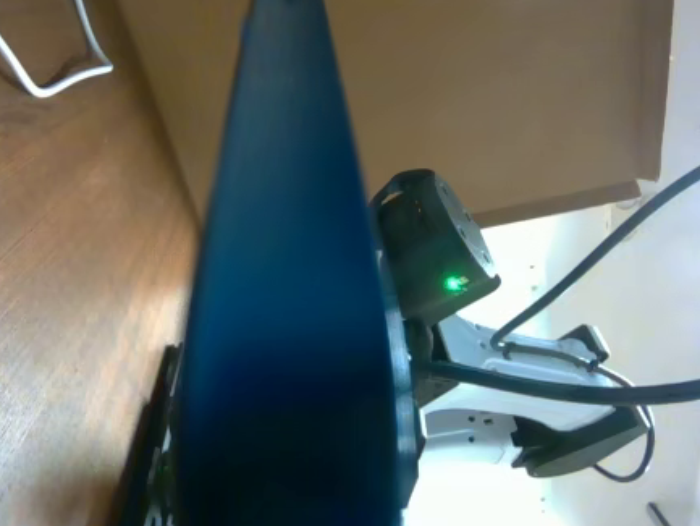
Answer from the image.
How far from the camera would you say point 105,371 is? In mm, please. 476
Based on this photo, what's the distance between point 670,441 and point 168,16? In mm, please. 3823
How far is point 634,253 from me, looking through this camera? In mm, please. 3055
